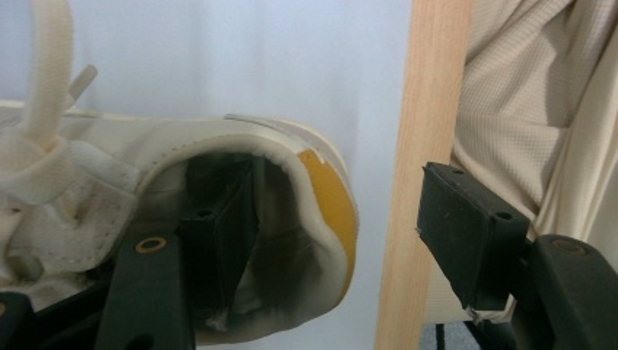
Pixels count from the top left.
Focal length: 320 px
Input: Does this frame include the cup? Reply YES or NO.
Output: NO
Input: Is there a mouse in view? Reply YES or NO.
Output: NO
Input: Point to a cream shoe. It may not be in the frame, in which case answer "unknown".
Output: (88, 175)
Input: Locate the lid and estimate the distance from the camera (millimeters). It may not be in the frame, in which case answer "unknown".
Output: unknown
